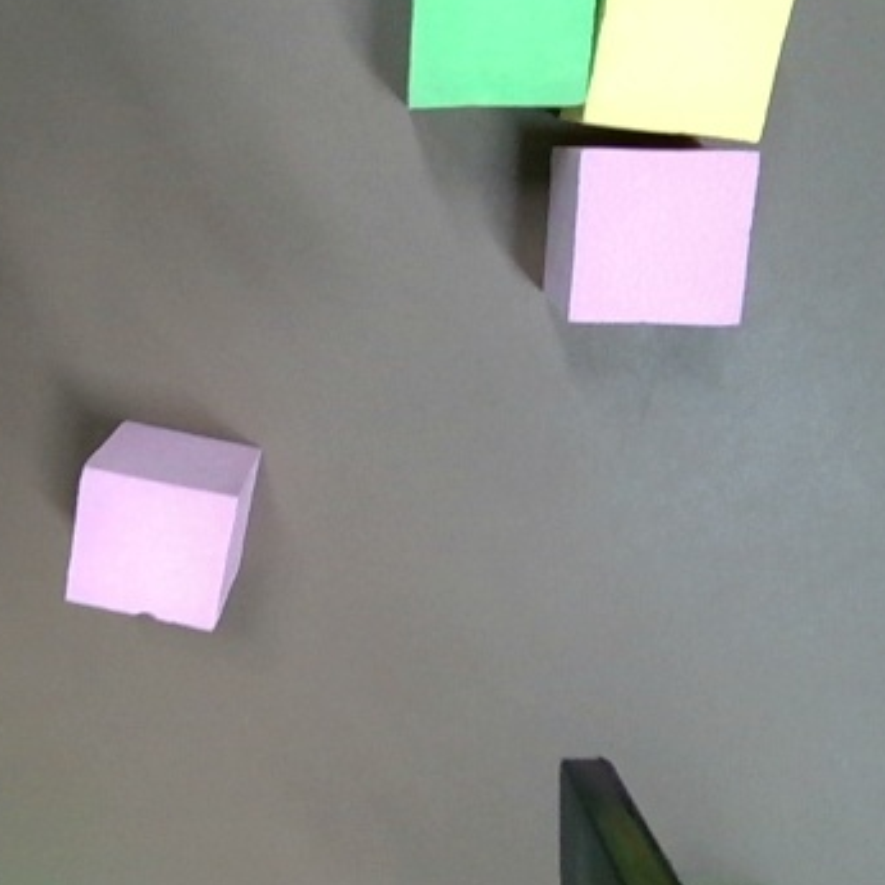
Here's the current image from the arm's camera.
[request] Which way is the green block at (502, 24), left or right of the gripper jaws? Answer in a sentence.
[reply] Pretty sure it's right.
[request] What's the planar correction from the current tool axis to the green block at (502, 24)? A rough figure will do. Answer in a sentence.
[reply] In the gripper's own frame, pointing the fingers straight at the green block at (502, 24) calls for a shift of 7 centimetres right and 17 centimetres up.
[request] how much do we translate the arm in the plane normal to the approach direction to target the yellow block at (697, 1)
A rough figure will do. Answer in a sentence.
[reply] 13 centimetres right and 17 centimetres up should do it.
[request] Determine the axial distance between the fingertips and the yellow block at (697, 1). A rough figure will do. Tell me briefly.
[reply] 17 centimetres in the pointing direction.
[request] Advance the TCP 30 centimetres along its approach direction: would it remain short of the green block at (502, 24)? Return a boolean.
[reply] False
